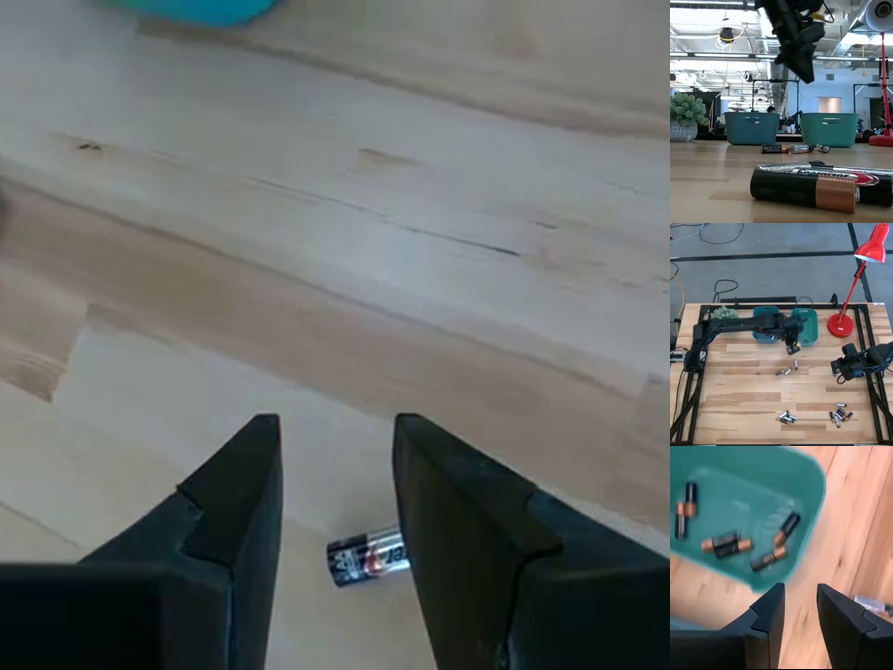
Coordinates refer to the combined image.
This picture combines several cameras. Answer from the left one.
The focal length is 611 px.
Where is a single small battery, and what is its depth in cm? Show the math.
Position in the image: (365, 555)
Edges: (360, 534), (373, 577)
Apparent size = sqrt((373 - 360)**2 + (577 - 534)**2) = 45 px
True size ~ 1.3 cm
Distance from the camera = focal length * true size / apparent size = 611 * 1.3 / 45 = 17.7 cm
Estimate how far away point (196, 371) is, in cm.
22.5
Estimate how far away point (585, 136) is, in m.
0.197
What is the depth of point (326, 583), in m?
0.202
